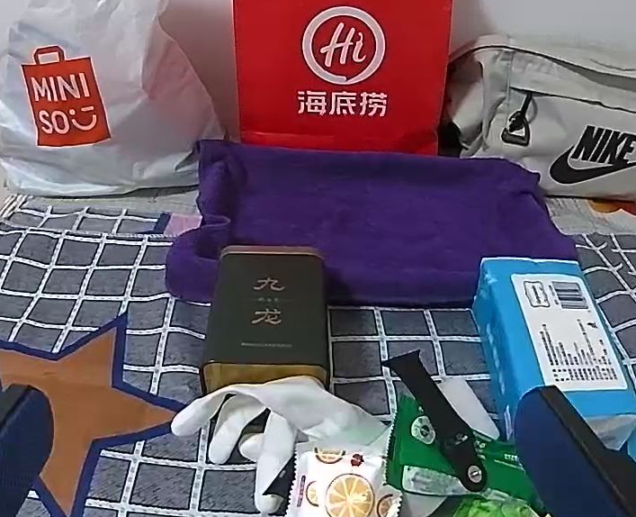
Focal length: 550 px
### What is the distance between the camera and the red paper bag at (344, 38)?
53.6 centimetres.

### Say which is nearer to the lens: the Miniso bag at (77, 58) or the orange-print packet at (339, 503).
The orange-print packet.

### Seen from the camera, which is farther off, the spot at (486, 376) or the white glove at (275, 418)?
The spot at (486, 376).

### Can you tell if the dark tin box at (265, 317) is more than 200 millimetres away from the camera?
Yep.

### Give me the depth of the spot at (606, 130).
57.5 centimetres.

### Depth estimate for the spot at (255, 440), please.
32.5 centimetres.

